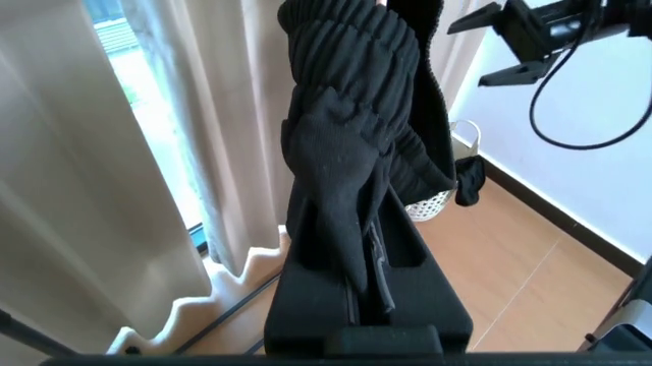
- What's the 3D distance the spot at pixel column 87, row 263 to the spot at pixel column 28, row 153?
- 339 millimetres
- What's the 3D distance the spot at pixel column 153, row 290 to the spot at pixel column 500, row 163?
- 1657 millimetres
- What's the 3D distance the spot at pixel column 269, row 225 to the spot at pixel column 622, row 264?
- 1522 millimetres
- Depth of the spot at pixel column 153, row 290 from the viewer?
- 1095 millimetres
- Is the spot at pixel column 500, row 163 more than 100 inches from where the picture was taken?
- no
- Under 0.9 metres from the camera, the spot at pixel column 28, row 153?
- yes
